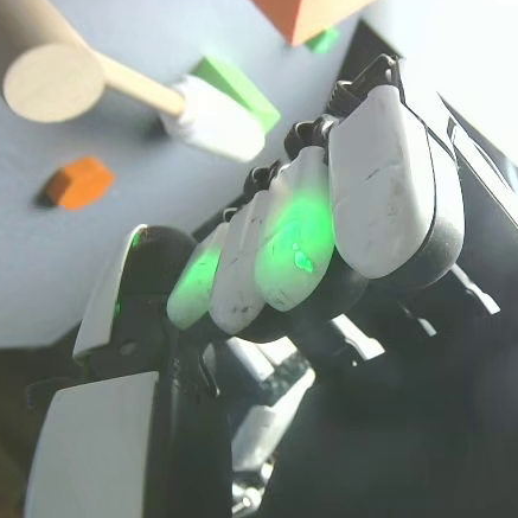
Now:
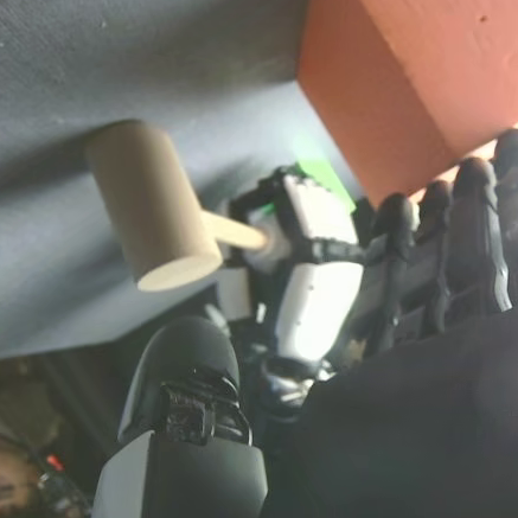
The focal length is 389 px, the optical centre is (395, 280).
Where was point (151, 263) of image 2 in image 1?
[4, 59]
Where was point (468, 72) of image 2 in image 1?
out of view
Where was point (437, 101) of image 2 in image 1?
out of view
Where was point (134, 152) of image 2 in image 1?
out of view
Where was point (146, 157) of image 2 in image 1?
out of view
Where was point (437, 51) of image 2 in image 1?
out of view
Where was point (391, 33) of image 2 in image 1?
out of view
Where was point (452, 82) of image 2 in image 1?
out of view
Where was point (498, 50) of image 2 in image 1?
out of view
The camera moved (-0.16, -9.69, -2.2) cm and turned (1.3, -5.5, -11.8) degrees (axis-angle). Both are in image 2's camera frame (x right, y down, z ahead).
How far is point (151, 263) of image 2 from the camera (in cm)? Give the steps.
Match in image 1: (4, 59)
Lens distortion: too large to triangulate
Estimated depth ≈ 17.4 cm
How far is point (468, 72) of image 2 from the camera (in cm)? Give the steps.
Match in image 1: out of view, so can't triangulate
Estimated depth ≈ 16.3 cm
